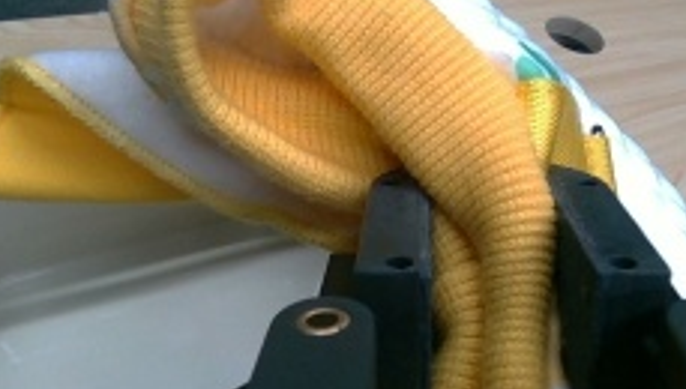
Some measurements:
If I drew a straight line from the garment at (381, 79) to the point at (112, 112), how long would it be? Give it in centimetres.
I get 5.2 centimetres.
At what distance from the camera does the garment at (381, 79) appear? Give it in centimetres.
About 9.3 centimetres from the camera.
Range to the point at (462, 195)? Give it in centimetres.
Its depth is about 9.2 centimetres.
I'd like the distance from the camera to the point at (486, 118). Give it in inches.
About 3.5 inches from the camera.
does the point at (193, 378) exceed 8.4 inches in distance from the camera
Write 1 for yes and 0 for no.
1
